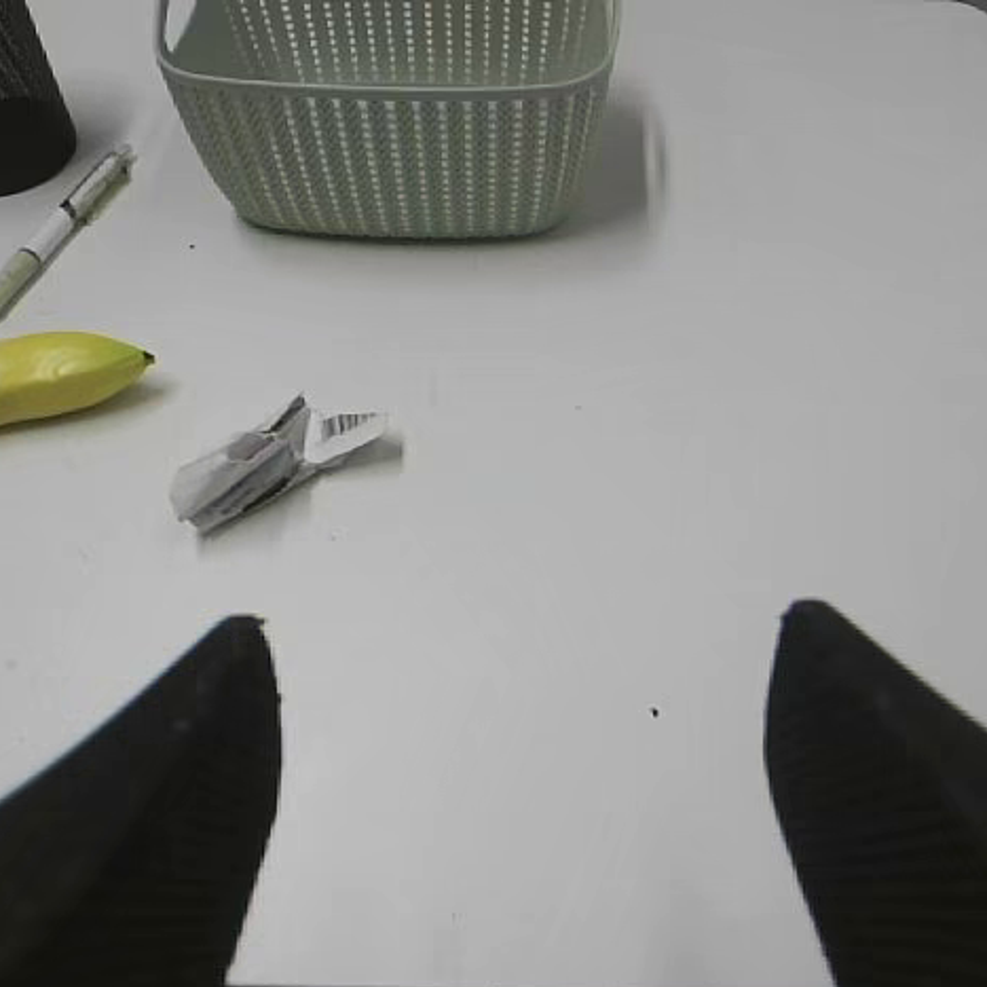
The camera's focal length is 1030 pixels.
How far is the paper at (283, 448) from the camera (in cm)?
43.0
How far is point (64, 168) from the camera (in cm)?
55.2
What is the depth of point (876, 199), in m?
0.535
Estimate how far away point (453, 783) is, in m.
0.343
